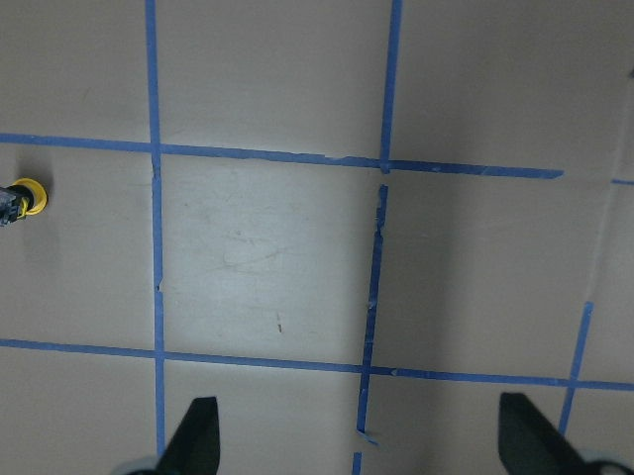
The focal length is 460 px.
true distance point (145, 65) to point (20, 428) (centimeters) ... 46.6
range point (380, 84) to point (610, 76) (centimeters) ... 22.9
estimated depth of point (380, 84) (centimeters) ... 46.2
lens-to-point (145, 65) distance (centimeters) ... 46.2
